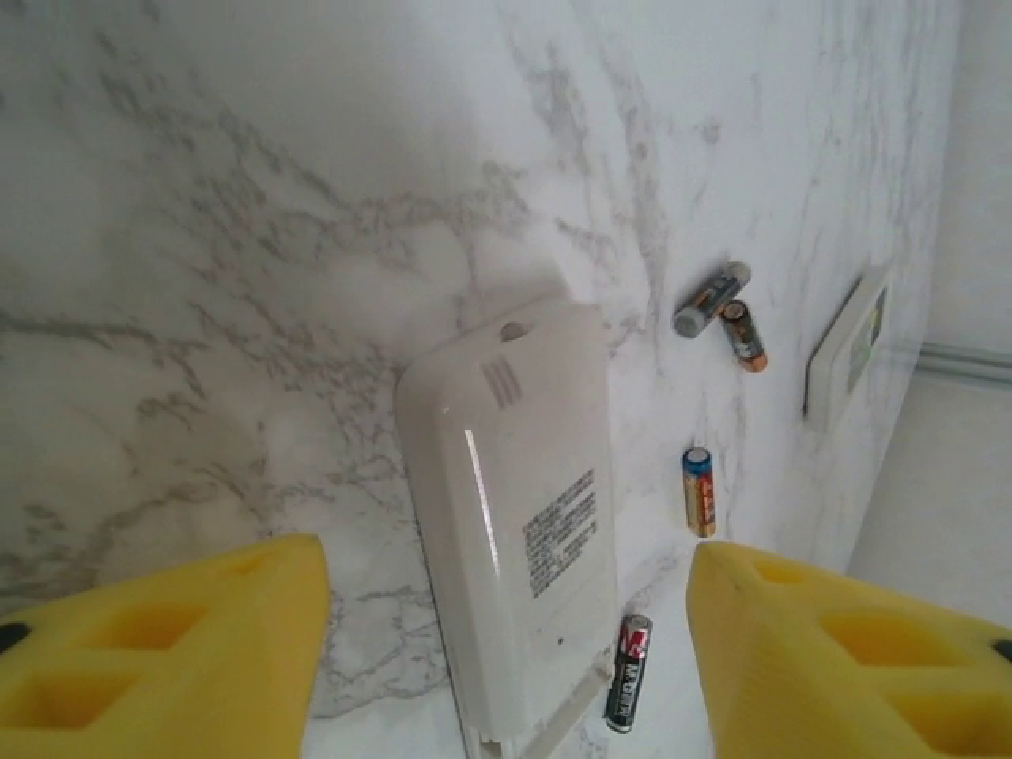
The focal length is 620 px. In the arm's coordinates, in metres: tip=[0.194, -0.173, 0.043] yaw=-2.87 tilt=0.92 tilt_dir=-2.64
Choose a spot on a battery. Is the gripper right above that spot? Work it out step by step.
Battery: at (634, 636)
Where the gripper would land: (365, 498)
Gap right in the picture ~ 0.104 m
Gap up in the picture ~ -0.099 m
Picture right, in the arm's axes = (cos(yaw), sin(yaw)) = (cos(-2.87), sin(-2.87)) = (-0.963, -0.268)
Picture up, in the arm's axes = (-sin(yaw), cos(yaw)) = (0.268, -0.963)
Move = gap right * picture right + gap up * picture up = 0.104 * (-0.963, -0.268) + (-0.099) * (0.268, -0.963) = (-0.127, 0.067) m
Target = tip + move = (0.194, -0.173) + (-0.127, 0.067) = (0.067, -0.106) m
Length of the move = sqrt((-0.127)**2 + 0.067**2) = 0.144 m
Lined up (within 0.02 m)? 0.144 >= 0.02, so no
